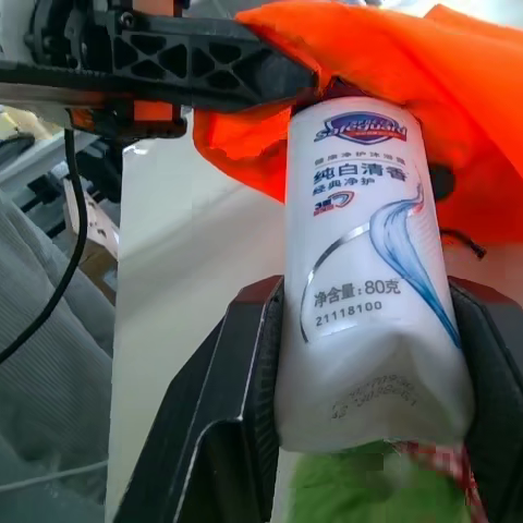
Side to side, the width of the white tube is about 0.032 meters.
